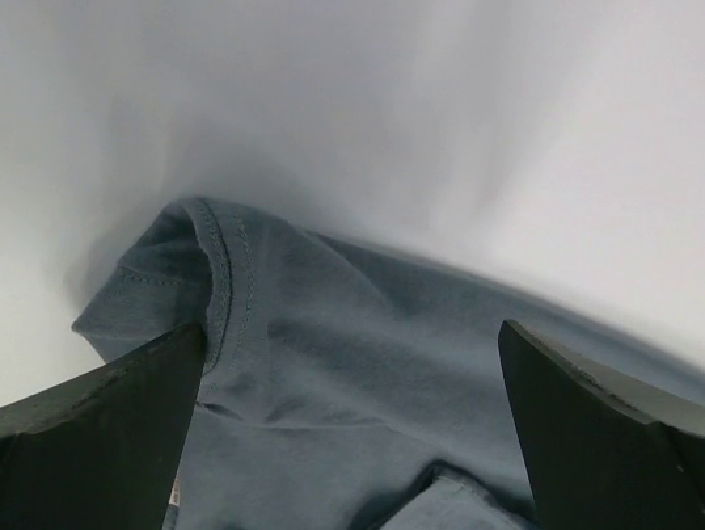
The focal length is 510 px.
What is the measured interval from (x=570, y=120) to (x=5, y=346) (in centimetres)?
21.1

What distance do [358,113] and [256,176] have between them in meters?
0.038

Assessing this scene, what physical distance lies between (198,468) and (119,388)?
126mm

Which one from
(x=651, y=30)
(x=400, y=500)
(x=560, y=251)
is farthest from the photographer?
(x=400, y=500)

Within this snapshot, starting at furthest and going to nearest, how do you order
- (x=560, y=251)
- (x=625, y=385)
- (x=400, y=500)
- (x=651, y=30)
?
1. (x=400, y=500)
2. (x=560, y=251)
3. (x=651, y=30)
4. (x=625, y=385)

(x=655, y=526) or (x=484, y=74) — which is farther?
(x=484, y=74)

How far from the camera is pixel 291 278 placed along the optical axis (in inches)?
6.72

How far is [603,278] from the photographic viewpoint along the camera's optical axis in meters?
0.200

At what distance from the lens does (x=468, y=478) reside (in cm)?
23.0

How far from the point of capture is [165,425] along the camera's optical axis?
11.8cm

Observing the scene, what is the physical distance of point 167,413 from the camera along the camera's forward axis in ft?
0.391

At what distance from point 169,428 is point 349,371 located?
78 mm

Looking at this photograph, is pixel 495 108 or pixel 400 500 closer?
pixel 495 108

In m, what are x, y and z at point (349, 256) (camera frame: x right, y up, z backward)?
(-0.002, 0.003, -0.181)

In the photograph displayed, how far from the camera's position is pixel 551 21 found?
15.3 centimetres

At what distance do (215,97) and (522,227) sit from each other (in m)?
0.113

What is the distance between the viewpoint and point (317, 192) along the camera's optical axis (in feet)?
0.555

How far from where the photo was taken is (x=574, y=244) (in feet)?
0.627

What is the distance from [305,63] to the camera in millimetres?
151

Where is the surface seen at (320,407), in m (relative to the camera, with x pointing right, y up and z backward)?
(-0.013, -0.053, -0.192)

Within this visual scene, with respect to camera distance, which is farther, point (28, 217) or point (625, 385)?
point (28, 217)

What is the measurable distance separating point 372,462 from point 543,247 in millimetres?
115

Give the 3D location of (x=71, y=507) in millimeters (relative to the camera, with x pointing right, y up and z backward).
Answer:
(-45, -39, -80)
